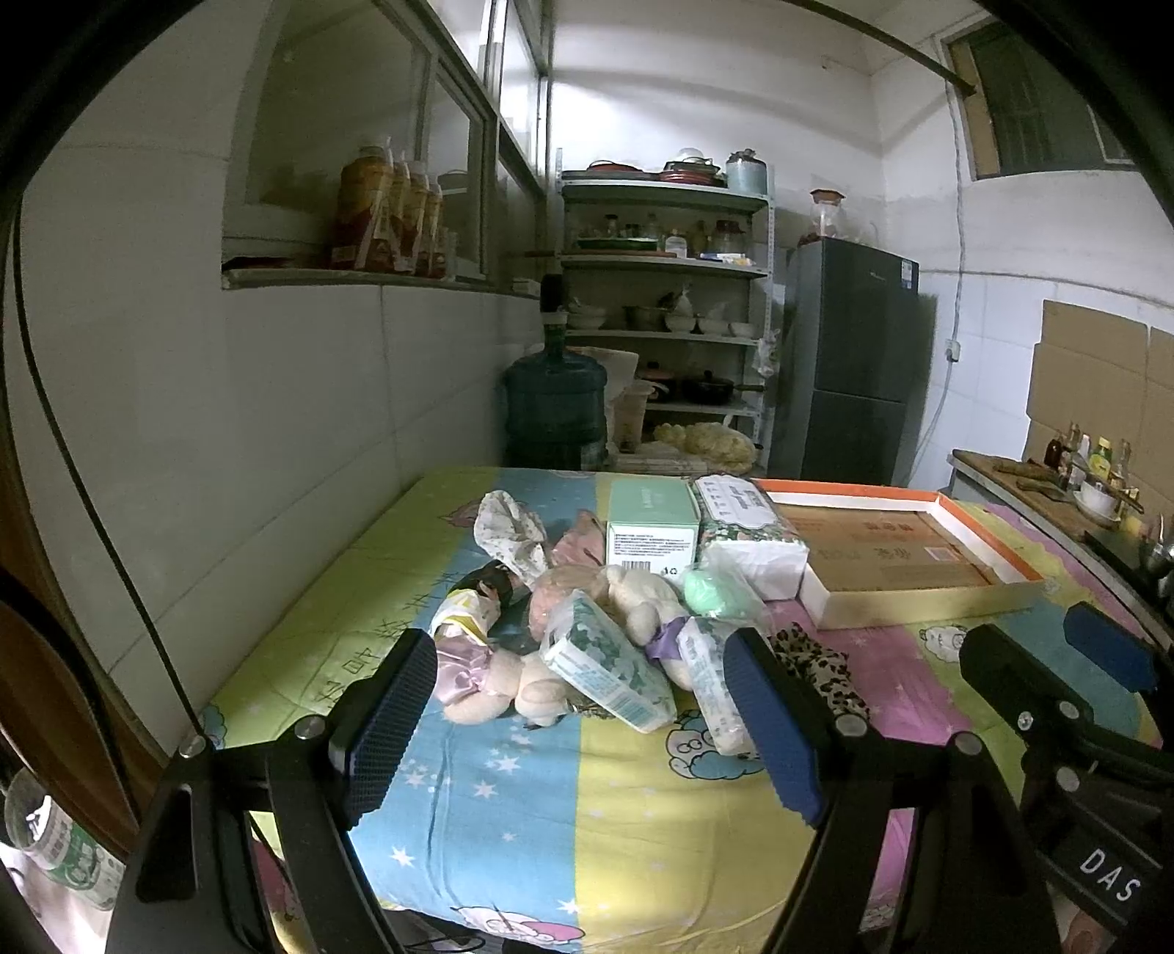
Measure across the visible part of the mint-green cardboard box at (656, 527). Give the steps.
Real size ≈ 6.7 cm
Endpoints: (606, 524), (698, 530)
Apparent size = √((698 - 606)² + (530 - 524)²) = 92 px
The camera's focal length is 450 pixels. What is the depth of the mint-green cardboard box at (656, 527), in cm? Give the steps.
Depth = focal length · real size / apparent size = 450 · 6.7 / 92 = 32.8 cm
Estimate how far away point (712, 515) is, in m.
0.35
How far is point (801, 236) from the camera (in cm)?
196.6
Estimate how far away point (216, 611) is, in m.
0.24
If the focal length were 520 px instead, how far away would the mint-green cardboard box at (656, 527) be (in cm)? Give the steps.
Depth = focal length · real size / apparent size = 520 · 6.7 / 92 = 37.9 cm
